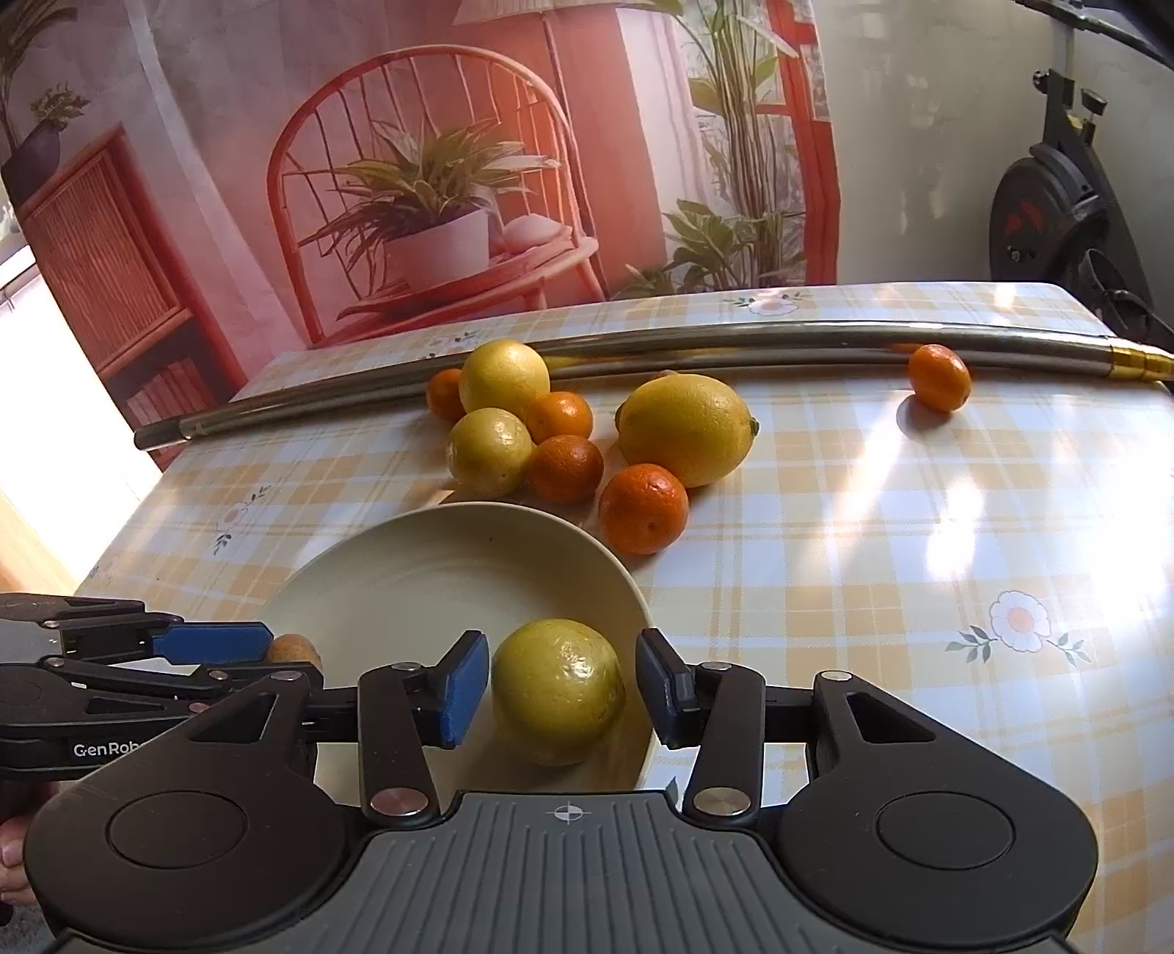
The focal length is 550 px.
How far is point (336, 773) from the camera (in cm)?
17.3
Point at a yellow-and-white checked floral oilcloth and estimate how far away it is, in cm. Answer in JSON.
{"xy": [918, 529], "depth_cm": 21.0}
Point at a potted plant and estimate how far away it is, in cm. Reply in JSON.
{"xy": [434, 221], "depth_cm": 62.7}
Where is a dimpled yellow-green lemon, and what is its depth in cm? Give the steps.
Position in the image: (558, 690)
Edges: (493, 702), (623, 680)
Span in pixels = sqrt((623 - 493)^2 + (702 - 680)^2) = 132 px
Actual span: about 3.3 cm
Depth = focal length * actual span / span in pixels = 550 * 3.3 / 132 = 13.8 cm
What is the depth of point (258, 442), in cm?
44.3
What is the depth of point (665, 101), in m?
0.617
